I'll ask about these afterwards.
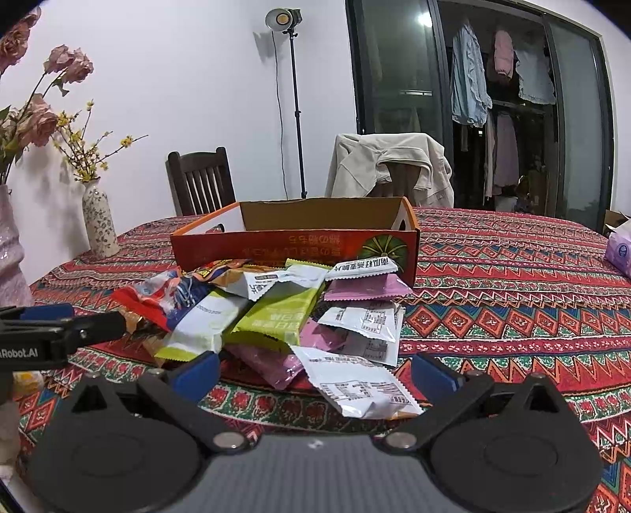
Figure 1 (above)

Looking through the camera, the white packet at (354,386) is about 160 millimetres away.
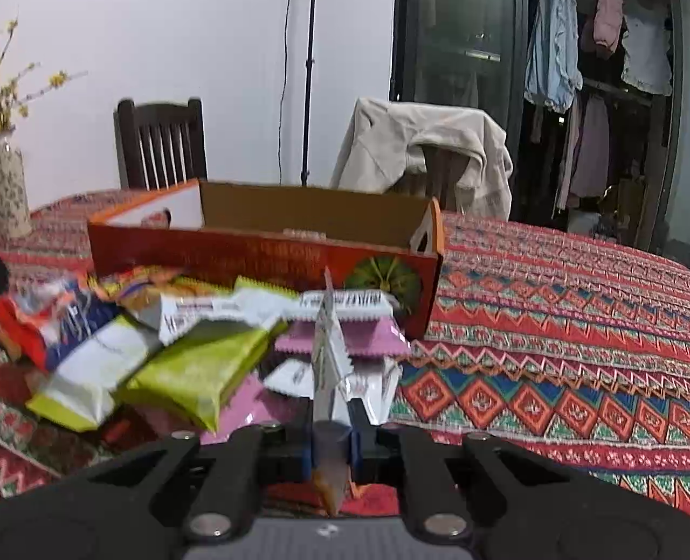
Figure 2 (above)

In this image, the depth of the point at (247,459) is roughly 75 millimetres.
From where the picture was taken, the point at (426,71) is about 1867 millimetres away.
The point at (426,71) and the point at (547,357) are 1971 millimetres apart.
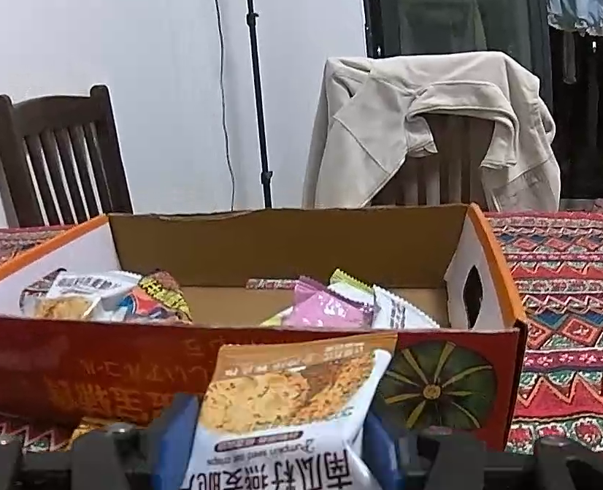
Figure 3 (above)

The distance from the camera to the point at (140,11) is 1387 millimetres.
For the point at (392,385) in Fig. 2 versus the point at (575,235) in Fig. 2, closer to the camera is the point at (392,385) in Fig. 2.
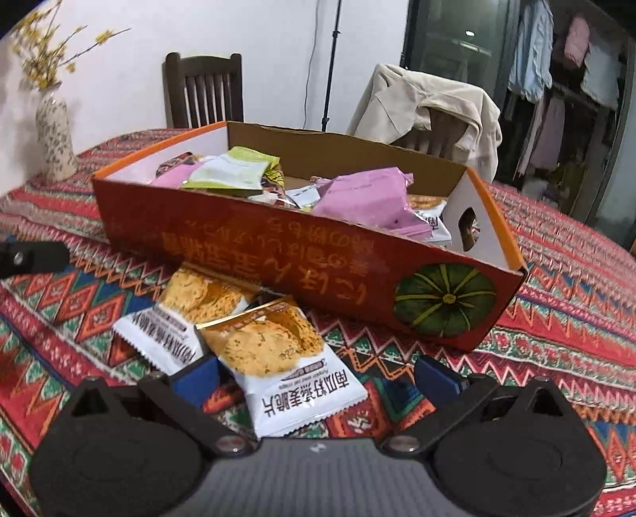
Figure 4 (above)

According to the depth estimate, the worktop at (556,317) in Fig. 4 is 214 millimetres from the camera.
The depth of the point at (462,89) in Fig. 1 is 1909 millimetres.
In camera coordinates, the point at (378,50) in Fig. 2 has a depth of 1755 millimetres.
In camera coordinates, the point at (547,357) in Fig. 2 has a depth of 294 millimetres.
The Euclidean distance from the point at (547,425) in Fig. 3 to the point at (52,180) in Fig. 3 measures 1022 millimetres.
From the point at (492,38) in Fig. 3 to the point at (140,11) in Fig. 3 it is 1293 millimetres.
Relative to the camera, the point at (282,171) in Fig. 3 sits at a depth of 1928 millimetres.
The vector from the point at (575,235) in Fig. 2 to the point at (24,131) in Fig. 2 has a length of 1139 millimetres.
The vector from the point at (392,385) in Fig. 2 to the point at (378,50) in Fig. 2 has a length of 1954 millimetres.
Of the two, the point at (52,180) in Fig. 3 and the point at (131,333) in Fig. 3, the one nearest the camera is the point at (131,333) in Fig. 3.
